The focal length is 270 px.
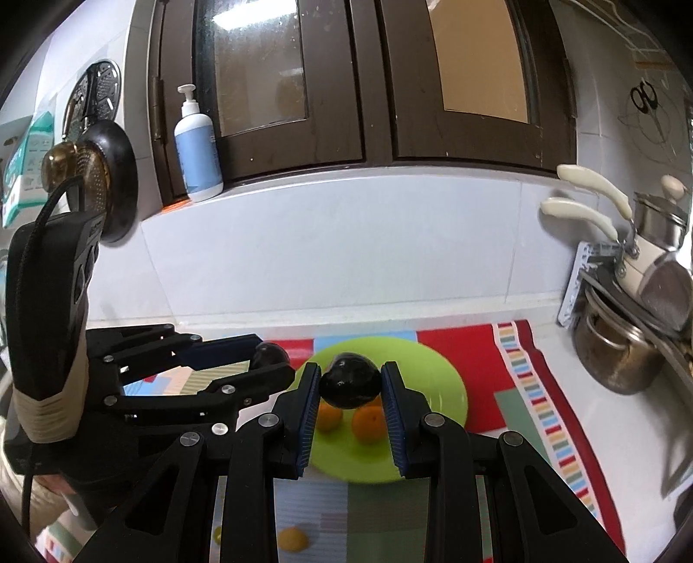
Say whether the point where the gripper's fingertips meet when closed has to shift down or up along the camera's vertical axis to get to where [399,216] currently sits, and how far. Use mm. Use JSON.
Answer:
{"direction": "up", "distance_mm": 139}

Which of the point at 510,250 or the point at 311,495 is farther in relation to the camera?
the point at 510,250

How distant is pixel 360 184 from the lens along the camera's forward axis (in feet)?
0.994

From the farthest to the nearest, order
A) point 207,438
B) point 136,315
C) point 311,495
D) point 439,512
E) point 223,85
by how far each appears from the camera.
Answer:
point 136,315 → point 223,85 → point 311,495 → point 207,438 → point 439,512

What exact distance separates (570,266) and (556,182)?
14.5cm

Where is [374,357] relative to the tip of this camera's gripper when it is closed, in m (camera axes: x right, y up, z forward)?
(0.032, -0.045, 0.228)

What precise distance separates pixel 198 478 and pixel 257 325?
1.204ft

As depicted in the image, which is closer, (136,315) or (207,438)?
(207,438)

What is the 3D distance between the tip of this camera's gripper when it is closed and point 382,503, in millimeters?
174

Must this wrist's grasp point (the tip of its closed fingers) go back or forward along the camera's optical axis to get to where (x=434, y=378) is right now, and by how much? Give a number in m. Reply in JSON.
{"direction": "forward", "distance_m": 0.183}

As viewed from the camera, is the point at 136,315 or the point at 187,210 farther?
the point at 136,315

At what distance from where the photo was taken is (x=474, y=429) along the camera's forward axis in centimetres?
25.4

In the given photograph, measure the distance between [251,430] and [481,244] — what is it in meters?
0.361

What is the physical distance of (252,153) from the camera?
13.30 inches

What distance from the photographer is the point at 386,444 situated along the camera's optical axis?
0.250 metres

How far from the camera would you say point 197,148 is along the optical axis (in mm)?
278

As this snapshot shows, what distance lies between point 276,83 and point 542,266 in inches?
19.74

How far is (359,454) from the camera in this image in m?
0.242

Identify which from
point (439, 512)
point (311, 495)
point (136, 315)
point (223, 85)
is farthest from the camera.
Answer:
point (136, 315)

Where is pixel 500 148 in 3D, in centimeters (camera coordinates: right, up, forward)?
(23.2, 23.1, 31.7)

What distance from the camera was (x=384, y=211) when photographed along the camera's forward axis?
32.0 cm

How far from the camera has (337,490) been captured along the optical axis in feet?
0.699

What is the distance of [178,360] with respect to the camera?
0.143 m

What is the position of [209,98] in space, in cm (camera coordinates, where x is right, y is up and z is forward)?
(-22.8, 32.3, 29.5)

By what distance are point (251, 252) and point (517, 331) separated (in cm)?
41.9

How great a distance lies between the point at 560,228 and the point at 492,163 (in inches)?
5.88

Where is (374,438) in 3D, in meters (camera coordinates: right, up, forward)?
(0.025, -0.143, 0.244)
